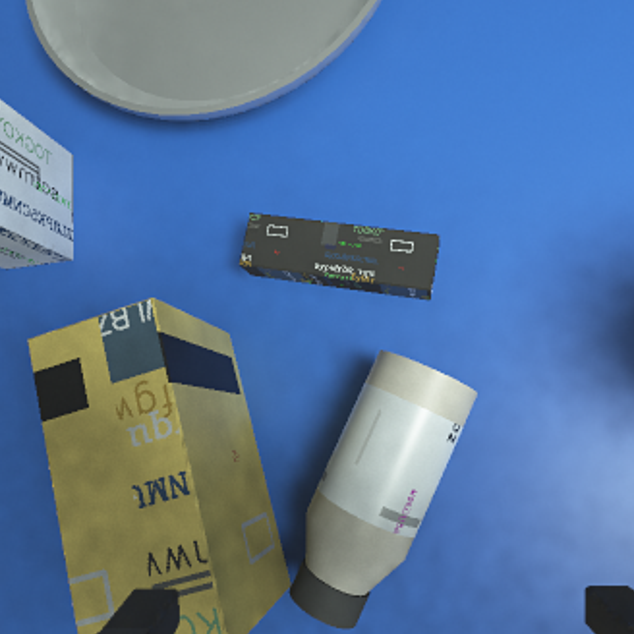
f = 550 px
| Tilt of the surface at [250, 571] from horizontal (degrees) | 90 |
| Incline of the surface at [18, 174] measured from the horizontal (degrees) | 90 |
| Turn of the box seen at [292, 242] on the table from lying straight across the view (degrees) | 11 |
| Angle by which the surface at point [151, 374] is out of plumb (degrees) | 90 |
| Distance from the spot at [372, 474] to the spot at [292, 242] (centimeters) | 11.1 |
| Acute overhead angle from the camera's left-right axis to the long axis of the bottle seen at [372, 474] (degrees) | 65 |
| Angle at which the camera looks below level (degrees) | 73 |
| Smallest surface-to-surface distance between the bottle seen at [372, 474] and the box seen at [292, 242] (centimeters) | 3.0 |
